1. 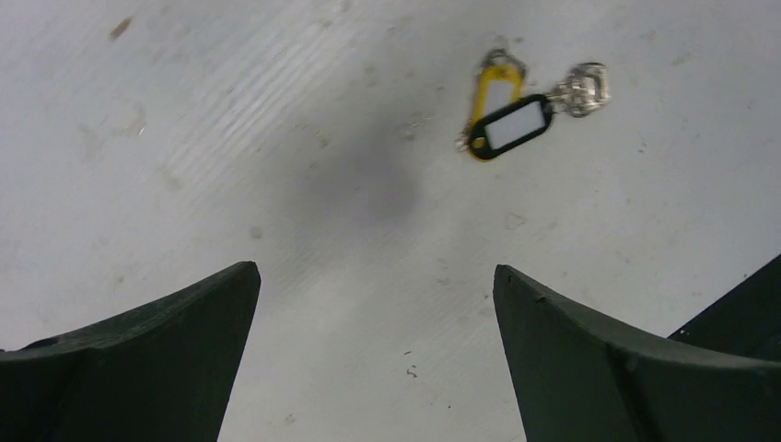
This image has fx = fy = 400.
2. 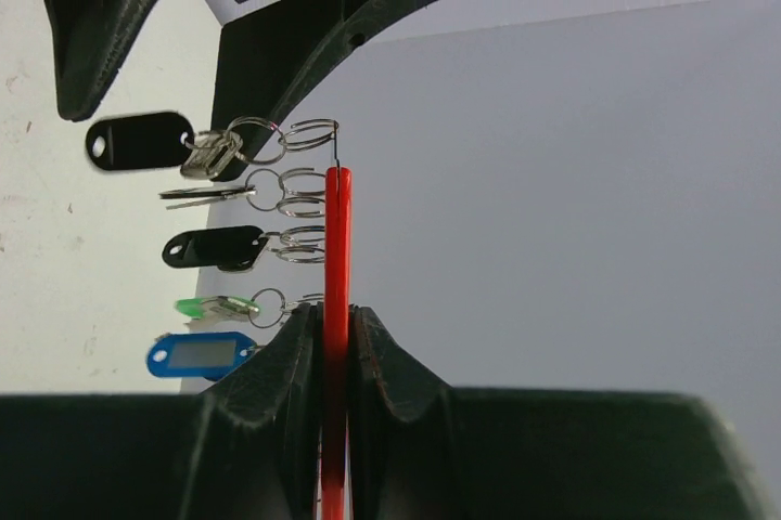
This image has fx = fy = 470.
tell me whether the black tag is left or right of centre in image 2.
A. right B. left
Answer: B
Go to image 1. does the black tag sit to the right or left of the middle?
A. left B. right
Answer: B
